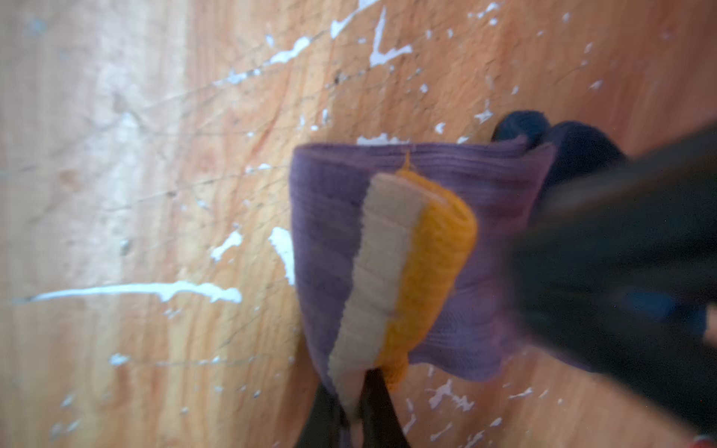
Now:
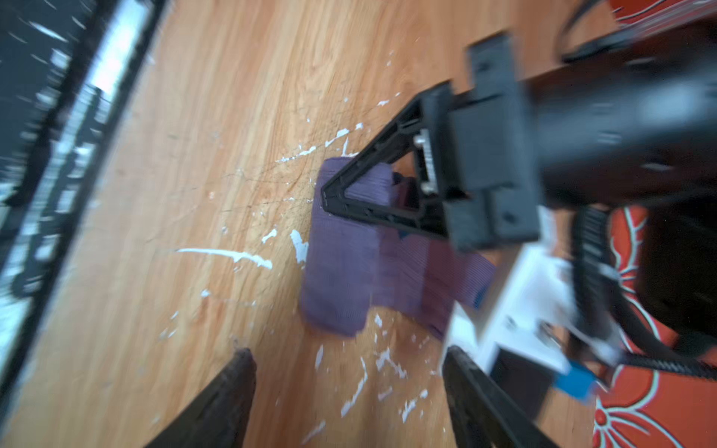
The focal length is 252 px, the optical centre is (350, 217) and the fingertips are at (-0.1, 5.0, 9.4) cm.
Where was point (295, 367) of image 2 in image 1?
[301, 428]
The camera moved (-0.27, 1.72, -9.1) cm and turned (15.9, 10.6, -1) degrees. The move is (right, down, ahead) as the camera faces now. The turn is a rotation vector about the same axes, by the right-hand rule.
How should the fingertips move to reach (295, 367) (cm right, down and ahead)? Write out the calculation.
In image 1: (301, 428)
Lens distortion: small
Corrected for the turn = (301, 428) rotated by (-15.9, -10.6, 1) degrees = (214, 612)
Parallax in y = 612 - 367 = 245 px
Pixels from centre = 612 - 217 = 395 px
Depth = (focal length × move down - pixels from centre × move ahead) / parallax = (252 × 1.72 - 395 × (-9.1)) / 245 = (433.44 - (-3594.5)) / 245 = 4027.94 / 245 = 16.4 cm
Right of the camera ≈ -3.6 cm
Down from the camera ≈ 9.2 cm
Offset = (right, down, depth) - fingertips = (-3.6, 9.2, 16.4) - (-0.1, 5.0, 9.4) = (-3.5, 4.2, 7.0) cm
Between the fingers? no
